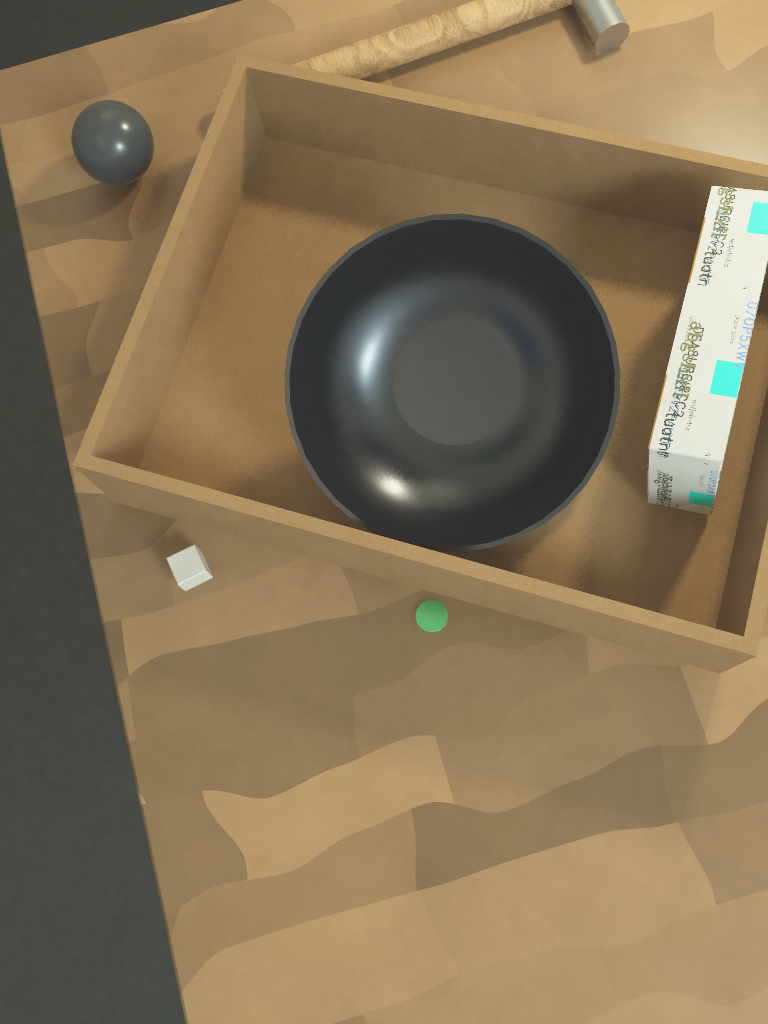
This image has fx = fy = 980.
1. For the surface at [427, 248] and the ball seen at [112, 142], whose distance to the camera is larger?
The ball seen at [112, 142]
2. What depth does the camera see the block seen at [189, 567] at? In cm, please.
61 cm
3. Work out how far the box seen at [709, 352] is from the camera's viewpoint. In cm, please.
55 cm
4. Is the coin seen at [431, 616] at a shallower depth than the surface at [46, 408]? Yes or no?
Yes
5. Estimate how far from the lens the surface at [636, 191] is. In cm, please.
65 cm
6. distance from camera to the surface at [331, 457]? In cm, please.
59 cm
